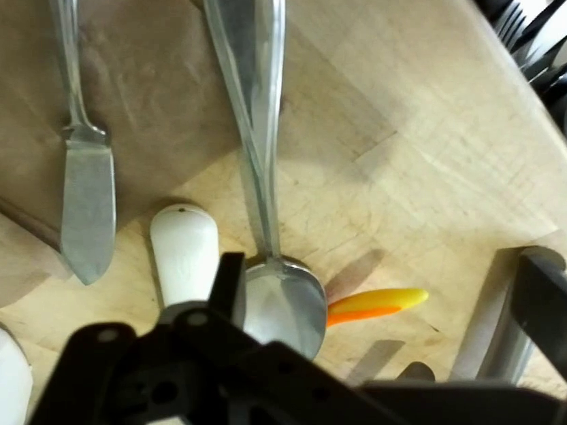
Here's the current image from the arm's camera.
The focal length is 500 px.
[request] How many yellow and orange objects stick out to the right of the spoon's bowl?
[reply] Just one
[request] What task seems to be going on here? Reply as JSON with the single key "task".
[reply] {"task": "picking up or sorting cutlery"}
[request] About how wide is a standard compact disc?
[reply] A standard compact disc is 12 centimetres across.
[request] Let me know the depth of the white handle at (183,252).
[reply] 8.8 inches.
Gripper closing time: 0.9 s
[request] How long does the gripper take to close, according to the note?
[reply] 0.9 s
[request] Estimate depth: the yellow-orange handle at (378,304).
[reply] 9.5 inches.
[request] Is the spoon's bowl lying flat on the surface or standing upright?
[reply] The spoon is lying down on the surface.
